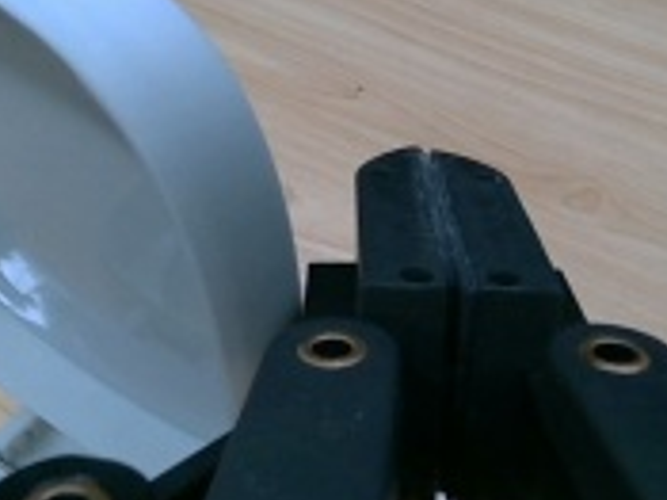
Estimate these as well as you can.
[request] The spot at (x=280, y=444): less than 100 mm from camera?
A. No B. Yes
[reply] B.
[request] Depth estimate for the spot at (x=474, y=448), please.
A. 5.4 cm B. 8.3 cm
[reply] B.
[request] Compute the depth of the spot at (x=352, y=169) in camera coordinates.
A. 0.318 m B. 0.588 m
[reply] A.
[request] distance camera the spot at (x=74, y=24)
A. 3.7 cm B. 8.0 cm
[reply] B.
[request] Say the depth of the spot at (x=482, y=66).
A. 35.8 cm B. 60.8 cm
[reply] A.
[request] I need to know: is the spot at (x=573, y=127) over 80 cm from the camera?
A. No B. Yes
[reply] A.
